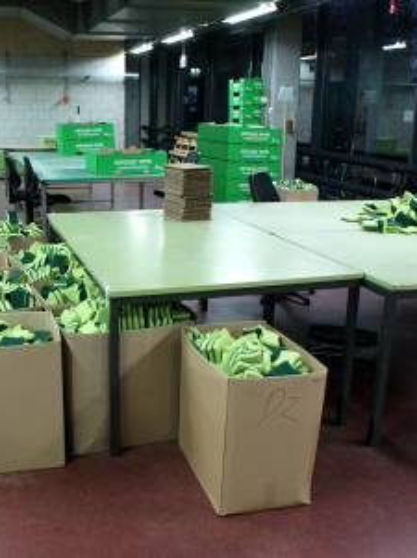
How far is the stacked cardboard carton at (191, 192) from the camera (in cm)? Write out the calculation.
Edges: (188, 163), (188, 221)
True size ≈ 35.5 cm
Apparent size = 221 - 163 = 58 px
Focal length ≈ 610 px
Distance from the camera = focal length * true size / apparent size = 610 * 35.5 / 58 = 373.4 cm
